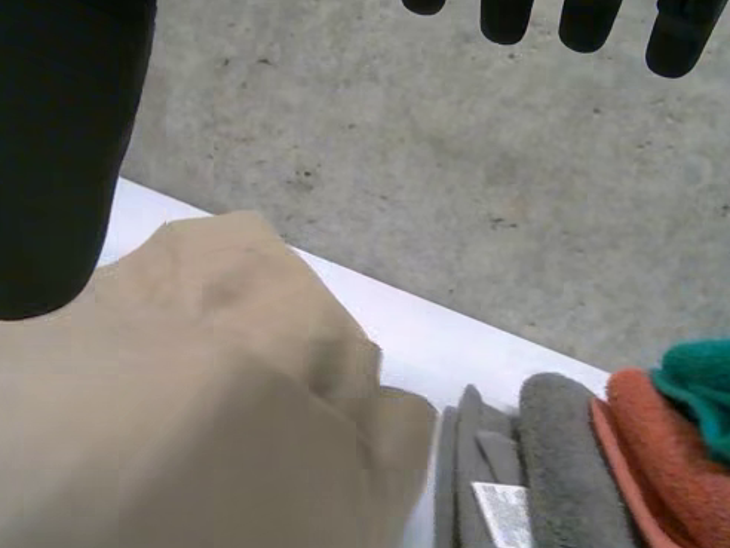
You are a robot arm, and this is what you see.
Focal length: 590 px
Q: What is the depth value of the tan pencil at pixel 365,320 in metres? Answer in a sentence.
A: This photo doesn't show any tan pencil.
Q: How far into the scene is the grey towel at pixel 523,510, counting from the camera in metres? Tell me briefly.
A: Maybe 0.297m.
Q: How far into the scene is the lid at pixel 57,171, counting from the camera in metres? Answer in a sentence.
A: I can't see the lid here.
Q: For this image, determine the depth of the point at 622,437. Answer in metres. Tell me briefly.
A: Somewhere near 0.322m.
